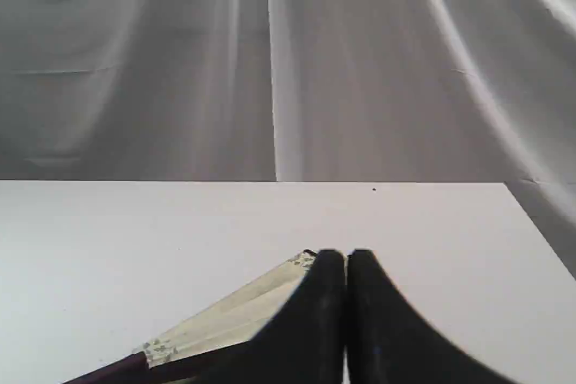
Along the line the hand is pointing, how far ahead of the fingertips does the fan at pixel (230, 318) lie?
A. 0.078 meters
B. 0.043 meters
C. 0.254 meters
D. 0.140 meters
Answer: C
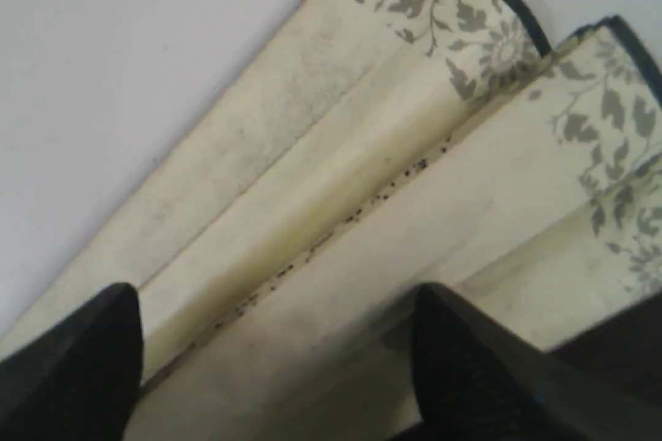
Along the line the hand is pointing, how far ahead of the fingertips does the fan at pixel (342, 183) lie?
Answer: 0.022 meters
